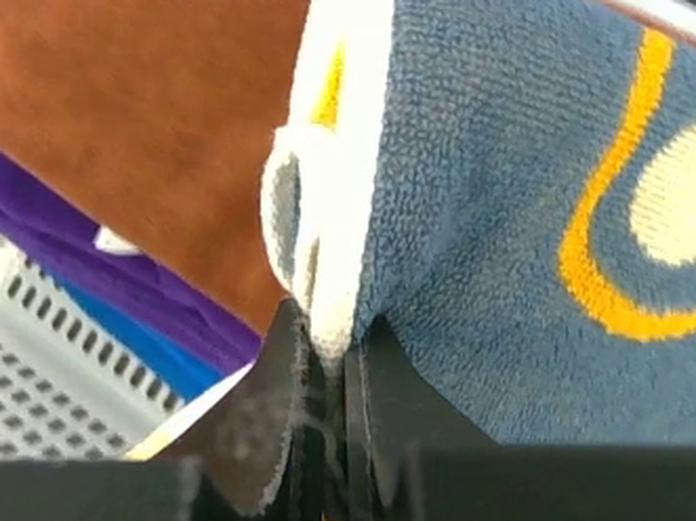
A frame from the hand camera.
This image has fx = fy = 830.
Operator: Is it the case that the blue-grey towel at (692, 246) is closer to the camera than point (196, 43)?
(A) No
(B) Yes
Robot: B
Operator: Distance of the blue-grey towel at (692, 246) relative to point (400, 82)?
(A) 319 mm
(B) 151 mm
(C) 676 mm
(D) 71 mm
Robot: D
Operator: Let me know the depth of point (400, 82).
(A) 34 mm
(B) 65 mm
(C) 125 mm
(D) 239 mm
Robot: C
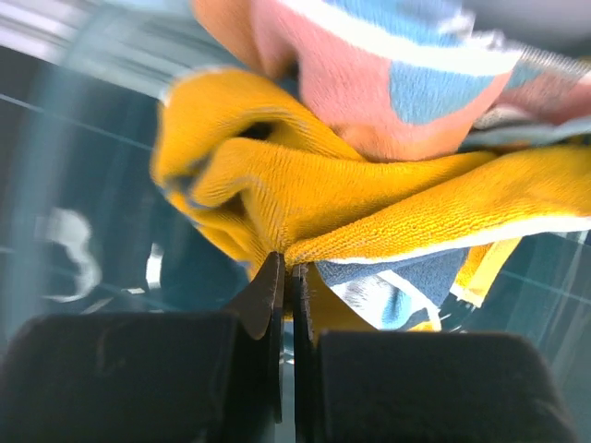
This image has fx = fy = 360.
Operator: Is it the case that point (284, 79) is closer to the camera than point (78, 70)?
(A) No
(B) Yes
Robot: B
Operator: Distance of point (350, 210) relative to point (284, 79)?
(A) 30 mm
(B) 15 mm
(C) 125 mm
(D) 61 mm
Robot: D
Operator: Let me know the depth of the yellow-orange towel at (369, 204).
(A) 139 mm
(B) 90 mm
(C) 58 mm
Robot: A
